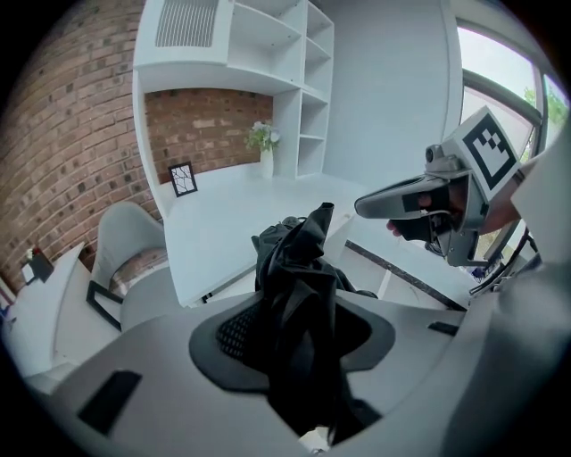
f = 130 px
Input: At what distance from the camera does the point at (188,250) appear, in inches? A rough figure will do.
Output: 11 inches
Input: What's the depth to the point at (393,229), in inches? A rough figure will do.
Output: 6 inches
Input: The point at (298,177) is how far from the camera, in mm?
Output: 809 millimeters
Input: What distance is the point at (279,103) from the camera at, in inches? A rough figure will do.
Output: 25 inches
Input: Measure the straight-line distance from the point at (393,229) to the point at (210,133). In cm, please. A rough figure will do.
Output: 86 centimeters
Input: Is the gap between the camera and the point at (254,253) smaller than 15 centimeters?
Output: No
